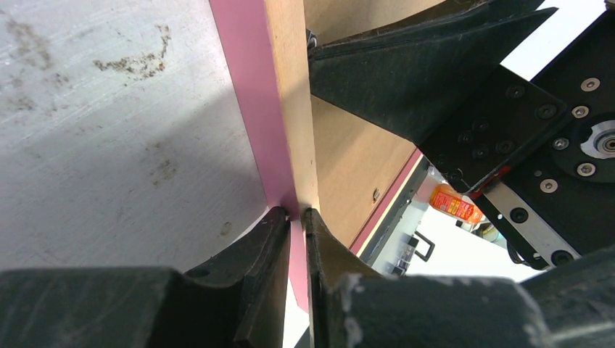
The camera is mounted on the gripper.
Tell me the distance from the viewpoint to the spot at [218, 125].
104 millimetres.
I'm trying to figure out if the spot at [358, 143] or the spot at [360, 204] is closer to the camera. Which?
The spot at [358, 143].
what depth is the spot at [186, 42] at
83 millimetres.
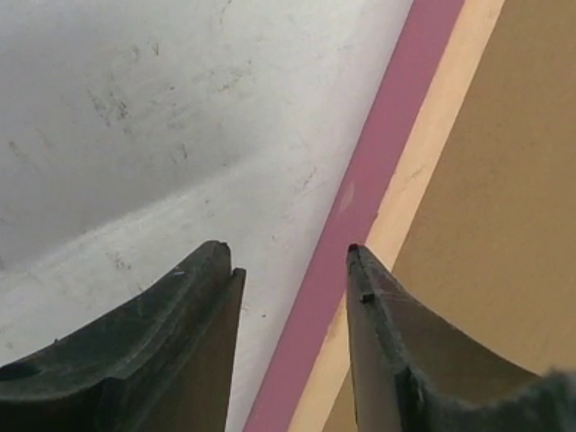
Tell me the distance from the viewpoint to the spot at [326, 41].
172 millimetres.
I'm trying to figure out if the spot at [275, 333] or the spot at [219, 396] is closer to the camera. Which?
The spot at [219, 396].
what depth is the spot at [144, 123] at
156 millimetres.
